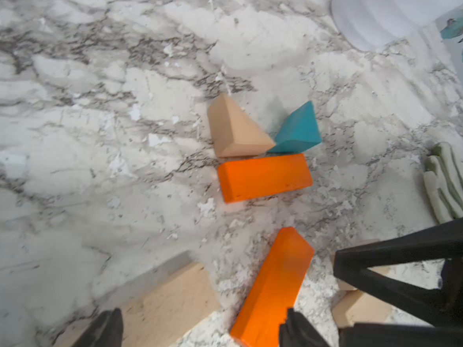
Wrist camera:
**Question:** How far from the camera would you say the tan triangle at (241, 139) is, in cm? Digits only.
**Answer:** 19.5

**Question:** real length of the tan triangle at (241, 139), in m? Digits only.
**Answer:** 0.050

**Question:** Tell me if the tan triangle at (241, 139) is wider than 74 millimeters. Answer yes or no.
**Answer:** No

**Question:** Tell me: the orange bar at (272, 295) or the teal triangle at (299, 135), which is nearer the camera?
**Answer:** orange bar

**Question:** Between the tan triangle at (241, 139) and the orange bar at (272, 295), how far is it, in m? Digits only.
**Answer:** 0.106

